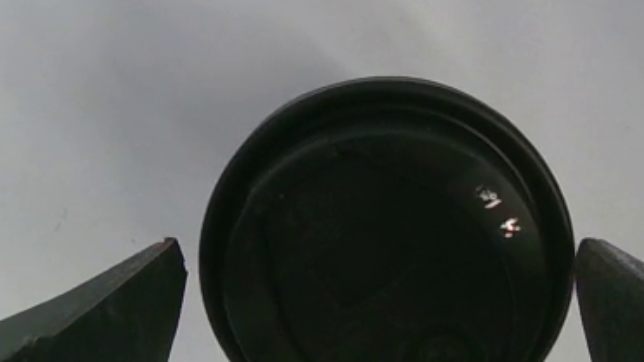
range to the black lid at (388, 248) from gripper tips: 1.1 cm
